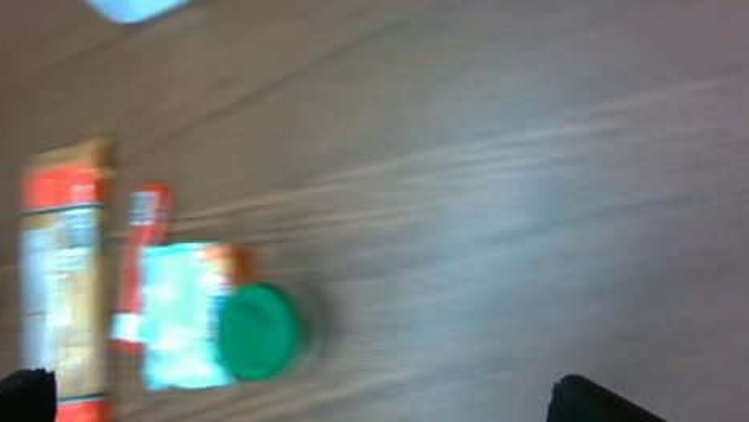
- lateral correction for the green lid: Left by 3 cm.
- forward fingertip travel left to the green lid: 21 cm.
